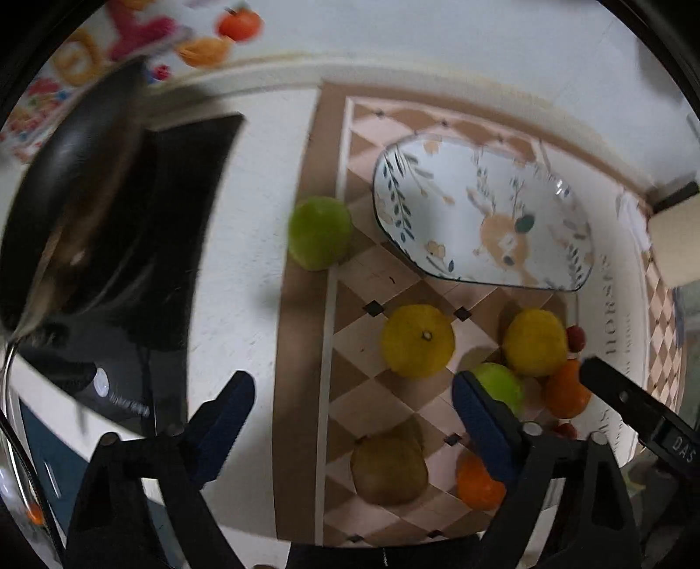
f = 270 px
Compute the depth difference, the small red fruit at x=576, y=338 minus the brown kiwi at x=390, y=471.
a) 0.09 m b) 0.05 m c) 0.03 m

b)

Compute the depth difference, the oblong deer-patterned plate at x=481, y=214 minus the green lime at x=320, y=233.
a) 0.05 m b) 0.14 m c) 0.03 m d) 0.08 m

a)

Compute the depth difference, point x=265, y=387 minus the yellow citrus at x=418, y=340.
a) 0.01 m b) 0.04 m c) 0.02 m d) 0.03 m

b)

Where along the depth axis is point x=167, y=370, counting from the camera?
a) 0.42 m b) 0.22 m

b)

distance camera the small green fruit at x=503, y=385
a) 0.35 m b) 0.18 m

b)

What's the z-distance of point x=430, y=479 from the camera?
a) 0.40 m b) 0.21 m

b)

